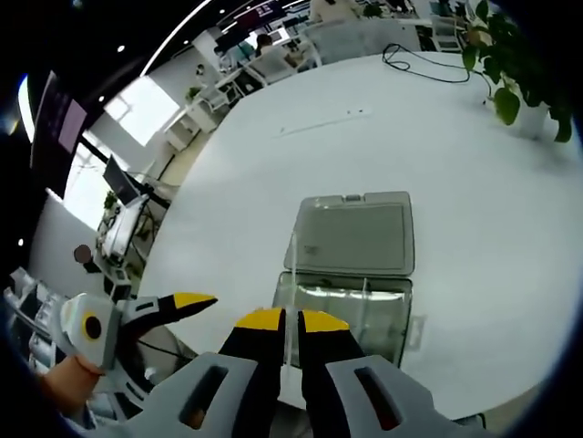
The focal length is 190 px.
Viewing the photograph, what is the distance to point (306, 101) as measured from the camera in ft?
1.79

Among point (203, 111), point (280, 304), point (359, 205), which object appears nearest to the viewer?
point (280, 304)

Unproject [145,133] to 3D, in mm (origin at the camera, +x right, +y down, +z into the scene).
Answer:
(-3603, -2198, 3331)

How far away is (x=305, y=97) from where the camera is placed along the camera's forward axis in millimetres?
570

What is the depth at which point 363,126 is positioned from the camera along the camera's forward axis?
363 mm

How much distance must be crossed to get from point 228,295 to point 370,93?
0.60 m

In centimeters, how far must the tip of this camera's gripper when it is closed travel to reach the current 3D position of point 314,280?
11.8

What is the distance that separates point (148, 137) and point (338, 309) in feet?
17.44

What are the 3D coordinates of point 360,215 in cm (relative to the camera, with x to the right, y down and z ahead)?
(9.2, -1.0, 24.9)

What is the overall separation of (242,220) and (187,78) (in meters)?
6.22

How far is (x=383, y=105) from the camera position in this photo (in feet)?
1.22

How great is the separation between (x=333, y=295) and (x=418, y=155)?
27.0cm

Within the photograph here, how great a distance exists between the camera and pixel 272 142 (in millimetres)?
496

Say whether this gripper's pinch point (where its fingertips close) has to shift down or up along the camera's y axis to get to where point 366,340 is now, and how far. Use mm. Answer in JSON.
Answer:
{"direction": "down", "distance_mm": 77}

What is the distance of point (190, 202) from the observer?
0.57 meters

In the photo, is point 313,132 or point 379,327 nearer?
point 379,327

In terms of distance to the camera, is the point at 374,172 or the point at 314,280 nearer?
the point at 314,280

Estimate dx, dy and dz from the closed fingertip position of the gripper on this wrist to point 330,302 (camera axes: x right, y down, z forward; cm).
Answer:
(4.5, 4.1, 10.7)

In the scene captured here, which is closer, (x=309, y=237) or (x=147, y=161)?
(x=309, y=237)

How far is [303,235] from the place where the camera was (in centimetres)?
27.0

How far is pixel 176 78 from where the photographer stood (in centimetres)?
356.8

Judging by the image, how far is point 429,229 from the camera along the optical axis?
0.694 feet

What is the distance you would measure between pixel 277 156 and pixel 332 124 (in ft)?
0.52

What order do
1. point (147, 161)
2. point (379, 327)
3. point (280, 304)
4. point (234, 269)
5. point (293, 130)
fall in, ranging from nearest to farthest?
point (379, 327)
point (280, 304)
point (234, 269)
point (293, 130)
point (147, 161)

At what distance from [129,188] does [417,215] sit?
91.9 cm

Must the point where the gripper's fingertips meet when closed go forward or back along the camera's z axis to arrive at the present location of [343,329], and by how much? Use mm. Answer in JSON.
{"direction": "back", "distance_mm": 43}

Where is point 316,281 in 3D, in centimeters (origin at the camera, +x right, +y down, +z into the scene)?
(3.1, 7.5, 24.0)
